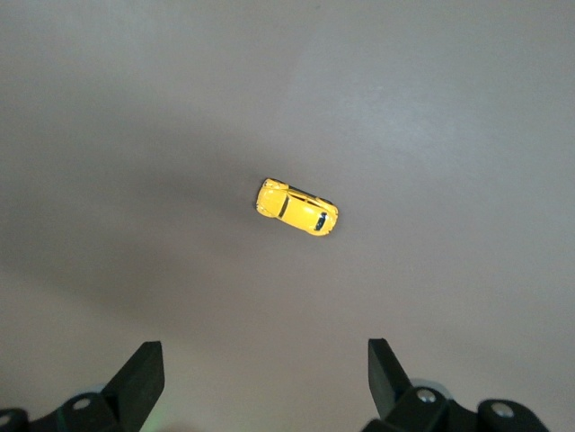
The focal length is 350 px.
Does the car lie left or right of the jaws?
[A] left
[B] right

[B] right

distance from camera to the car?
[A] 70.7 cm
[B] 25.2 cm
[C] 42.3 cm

[C] 42.3 cm

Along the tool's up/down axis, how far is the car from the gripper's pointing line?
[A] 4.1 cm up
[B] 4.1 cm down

[A] 4.1 cm up

